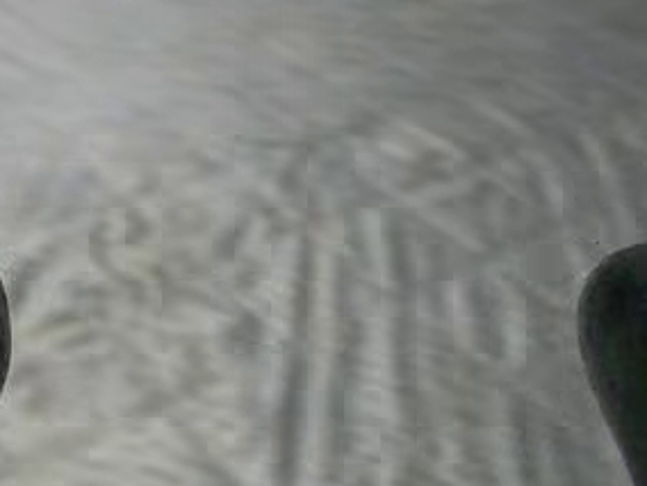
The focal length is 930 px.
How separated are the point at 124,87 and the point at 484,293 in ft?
1.23

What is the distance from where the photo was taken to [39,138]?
2.440ft

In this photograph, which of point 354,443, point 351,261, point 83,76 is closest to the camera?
point 354,443

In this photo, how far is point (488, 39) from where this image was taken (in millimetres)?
1024

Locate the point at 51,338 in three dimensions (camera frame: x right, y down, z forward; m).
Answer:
(-0.171, 0.060, 0.567)

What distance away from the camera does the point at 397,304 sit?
0.65 meters

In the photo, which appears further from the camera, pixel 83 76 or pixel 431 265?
pixel 83 76

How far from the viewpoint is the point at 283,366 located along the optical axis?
580mm

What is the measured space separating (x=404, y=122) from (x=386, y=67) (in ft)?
0.35

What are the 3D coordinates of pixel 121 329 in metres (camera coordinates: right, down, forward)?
(-0.130, 0.056, 0.583)

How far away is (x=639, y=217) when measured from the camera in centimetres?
79.0

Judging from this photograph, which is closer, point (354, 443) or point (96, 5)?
point (354, 443)

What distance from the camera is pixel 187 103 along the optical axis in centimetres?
82.3

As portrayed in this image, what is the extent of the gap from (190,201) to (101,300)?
131 millimetres

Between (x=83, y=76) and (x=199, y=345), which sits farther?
(x=83, y=76)

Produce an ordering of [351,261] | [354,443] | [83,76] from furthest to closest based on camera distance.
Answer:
[83,76]
[351,261]
[354,443]

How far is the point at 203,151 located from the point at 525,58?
0.41m

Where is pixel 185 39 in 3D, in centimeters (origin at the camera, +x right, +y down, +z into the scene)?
(-14.0, -20.2, 91.8)

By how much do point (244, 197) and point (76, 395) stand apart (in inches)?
9.44

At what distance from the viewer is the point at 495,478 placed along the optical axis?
0.54 meters

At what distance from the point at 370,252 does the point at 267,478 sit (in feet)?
0.75

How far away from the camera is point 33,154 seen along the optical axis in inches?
28.52

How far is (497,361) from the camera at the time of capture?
0.62 meters
